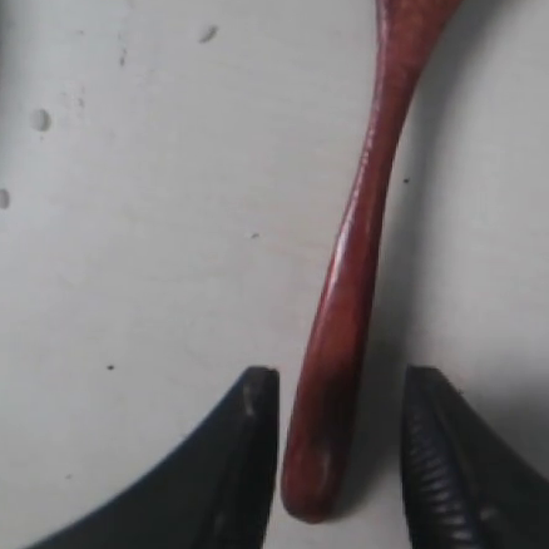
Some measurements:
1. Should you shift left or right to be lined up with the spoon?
right
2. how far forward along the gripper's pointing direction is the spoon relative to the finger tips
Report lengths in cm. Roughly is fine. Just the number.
4
